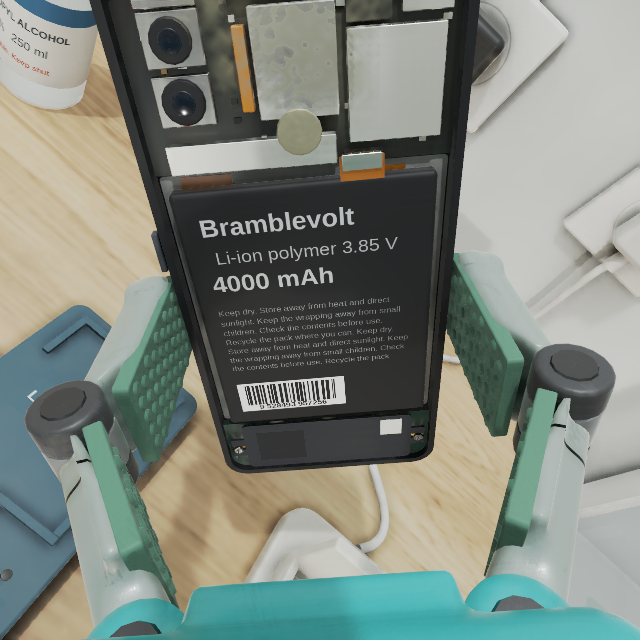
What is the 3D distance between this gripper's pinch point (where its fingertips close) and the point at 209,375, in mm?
41

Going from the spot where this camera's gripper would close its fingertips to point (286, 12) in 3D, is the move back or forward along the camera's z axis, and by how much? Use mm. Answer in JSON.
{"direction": "back", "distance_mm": 40}

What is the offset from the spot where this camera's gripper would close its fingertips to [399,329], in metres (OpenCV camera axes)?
(0.024, 0.004, 0.005)

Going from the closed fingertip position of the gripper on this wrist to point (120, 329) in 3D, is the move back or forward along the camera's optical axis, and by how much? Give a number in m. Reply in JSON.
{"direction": "back", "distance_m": 0.019}

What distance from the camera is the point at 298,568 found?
26.7 cm

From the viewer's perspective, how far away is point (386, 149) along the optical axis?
115 millimetres

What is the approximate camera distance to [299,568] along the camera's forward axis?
267 millimetres

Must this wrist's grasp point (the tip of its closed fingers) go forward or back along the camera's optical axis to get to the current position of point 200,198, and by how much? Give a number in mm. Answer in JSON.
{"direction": "back", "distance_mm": 20}

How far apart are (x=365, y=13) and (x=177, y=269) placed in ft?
0.24

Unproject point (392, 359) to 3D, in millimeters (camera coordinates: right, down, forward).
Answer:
(22, 12, 148)

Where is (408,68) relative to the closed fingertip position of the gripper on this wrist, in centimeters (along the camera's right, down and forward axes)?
(1.9, -5.1, -3.4)

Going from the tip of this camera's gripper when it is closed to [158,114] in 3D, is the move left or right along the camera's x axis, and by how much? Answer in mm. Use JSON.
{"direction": "left", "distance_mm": 34}

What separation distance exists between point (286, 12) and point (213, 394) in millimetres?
106

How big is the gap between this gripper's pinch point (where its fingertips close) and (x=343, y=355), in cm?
1.7

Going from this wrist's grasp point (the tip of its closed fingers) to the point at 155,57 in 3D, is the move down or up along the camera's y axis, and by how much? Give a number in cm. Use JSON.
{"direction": "up", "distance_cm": 5.2}

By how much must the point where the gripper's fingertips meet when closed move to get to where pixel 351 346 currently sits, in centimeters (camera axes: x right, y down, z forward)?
(1.0, 0.9, 0.8)

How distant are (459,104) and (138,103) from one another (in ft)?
0.22

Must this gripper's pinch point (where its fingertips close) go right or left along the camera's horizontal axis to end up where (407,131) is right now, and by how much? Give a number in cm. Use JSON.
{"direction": "right", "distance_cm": 2.0}

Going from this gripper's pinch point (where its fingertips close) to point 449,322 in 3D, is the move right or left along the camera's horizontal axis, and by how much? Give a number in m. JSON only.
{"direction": "right", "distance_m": 0.037}

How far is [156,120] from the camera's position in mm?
109
